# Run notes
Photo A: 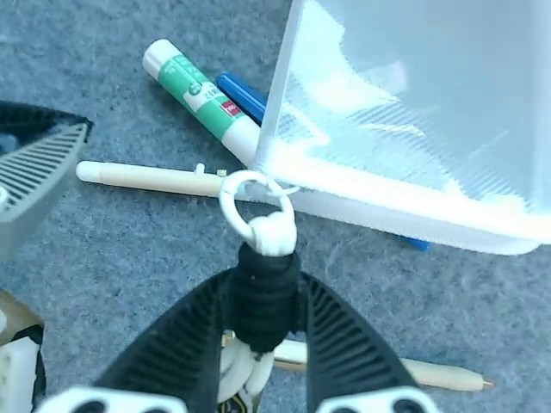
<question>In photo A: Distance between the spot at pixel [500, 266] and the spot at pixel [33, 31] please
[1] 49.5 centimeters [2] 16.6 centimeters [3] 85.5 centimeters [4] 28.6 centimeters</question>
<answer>4</answer>
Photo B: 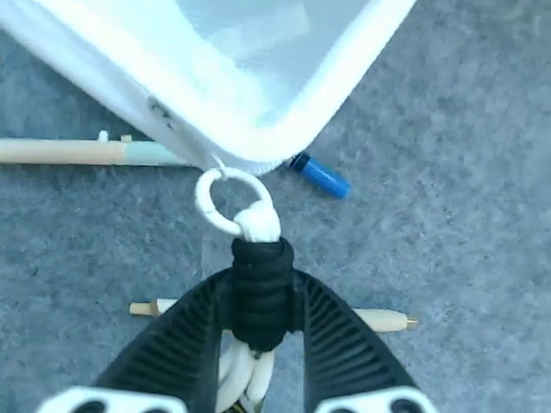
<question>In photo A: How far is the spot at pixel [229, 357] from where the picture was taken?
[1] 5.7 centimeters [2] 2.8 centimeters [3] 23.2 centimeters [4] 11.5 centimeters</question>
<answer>4</answer>
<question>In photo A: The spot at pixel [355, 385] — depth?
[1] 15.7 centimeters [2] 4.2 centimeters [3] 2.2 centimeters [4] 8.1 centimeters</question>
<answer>4</answer>
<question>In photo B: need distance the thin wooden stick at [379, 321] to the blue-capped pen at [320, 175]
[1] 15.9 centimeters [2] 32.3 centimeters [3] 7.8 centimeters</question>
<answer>3</answer>
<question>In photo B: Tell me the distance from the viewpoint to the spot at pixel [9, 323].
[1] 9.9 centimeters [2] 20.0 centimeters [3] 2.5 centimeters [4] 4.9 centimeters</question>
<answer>2</answer>
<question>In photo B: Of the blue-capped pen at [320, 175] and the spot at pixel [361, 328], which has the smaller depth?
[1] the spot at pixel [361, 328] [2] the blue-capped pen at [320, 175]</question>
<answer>1</answer>
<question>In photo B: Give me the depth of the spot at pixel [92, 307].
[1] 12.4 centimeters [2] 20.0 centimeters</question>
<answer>2</answer>
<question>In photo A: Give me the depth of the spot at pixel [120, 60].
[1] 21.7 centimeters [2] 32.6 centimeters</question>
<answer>1</answer>
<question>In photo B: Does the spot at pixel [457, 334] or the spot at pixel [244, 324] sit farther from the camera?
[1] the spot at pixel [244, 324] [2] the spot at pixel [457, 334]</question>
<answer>2</answer>
